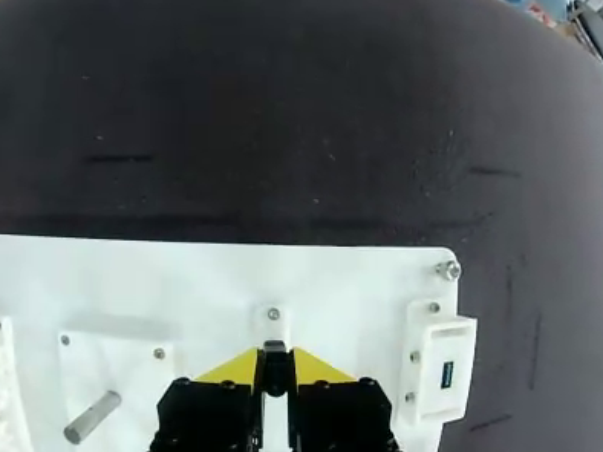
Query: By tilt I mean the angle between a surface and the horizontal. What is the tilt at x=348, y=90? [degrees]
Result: 0
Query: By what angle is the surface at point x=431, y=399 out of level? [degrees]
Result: 6
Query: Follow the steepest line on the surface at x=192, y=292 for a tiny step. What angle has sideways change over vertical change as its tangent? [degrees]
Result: 90
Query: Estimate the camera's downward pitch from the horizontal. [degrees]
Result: 80
